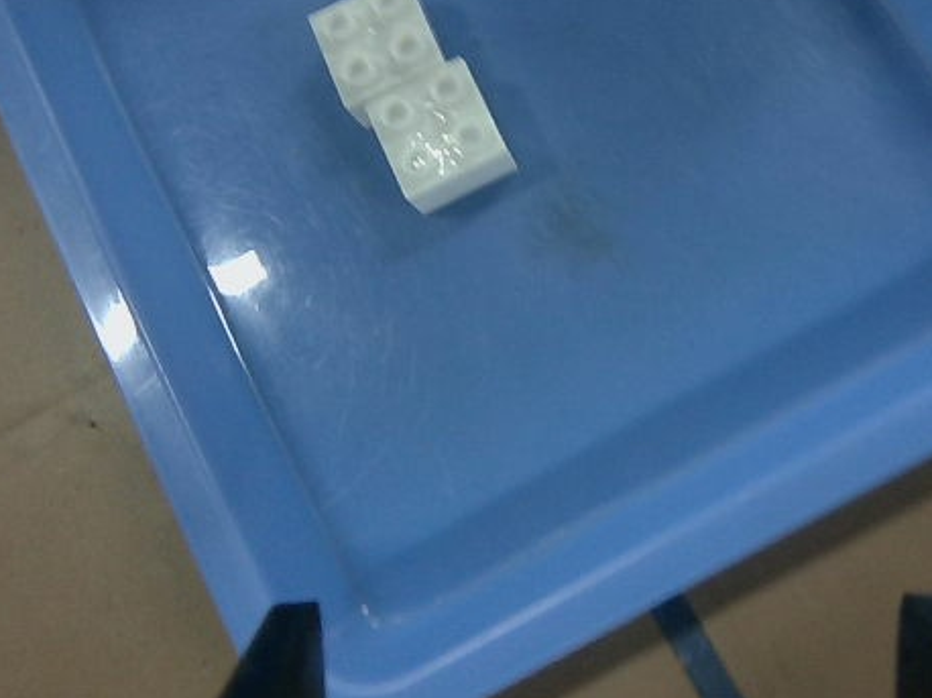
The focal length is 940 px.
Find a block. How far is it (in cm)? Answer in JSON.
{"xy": [438, 135], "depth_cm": 26.7}
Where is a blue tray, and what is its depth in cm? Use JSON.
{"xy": [841, 198], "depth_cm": 26.7}
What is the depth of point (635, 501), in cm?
25.7
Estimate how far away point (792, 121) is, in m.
0.27
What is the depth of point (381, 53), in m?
0.27
